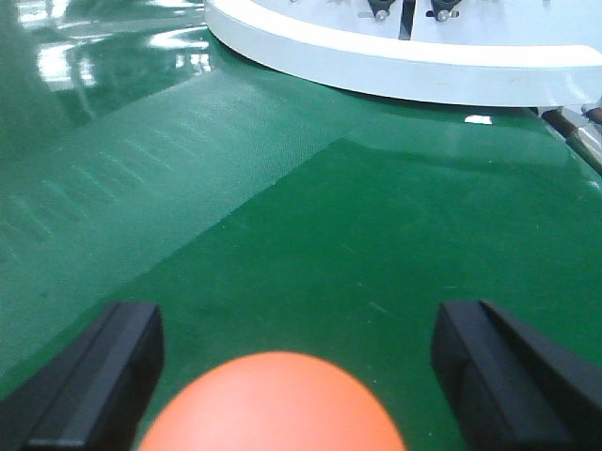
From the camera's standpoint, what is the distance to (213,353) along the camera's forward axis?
0.613 feet

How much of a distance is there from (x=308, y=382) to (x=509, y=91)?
0.28m

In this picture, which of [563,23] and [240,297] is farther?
[563,23]

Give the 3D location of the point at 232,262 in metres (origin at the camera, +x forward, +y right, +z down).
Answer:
(0.228, -0.033, 0.026)

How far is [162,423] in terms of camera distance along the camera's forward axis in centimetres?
11.7

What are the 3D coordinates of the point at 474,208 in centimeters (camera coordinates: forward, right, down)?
(26.4, 9.9, -0.1)

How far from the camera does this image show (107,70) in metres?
0.40

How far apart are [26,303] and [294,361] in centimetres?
14.5

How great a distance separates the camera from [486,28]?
797 millimetres

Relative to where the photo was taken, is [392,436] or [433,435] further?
[433,435]

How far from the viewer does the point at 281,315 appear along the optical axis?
0.20m

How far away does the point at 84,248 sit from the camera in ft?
0.76

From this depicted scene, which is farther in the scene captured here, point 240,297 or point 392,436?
point 240,297

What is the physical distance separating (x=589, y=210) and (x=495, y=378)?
0.22 metres

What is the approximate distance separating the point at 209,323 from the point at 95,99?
0.24 meters

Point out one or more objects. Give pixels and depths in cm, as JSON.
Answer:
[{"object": "orange capacitor", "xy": [273, 404], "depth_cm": 10.7}]

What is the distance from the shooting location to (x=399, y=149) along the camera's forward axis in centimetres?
31.3

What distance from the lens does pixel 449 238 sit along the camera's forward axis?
9.59 inches
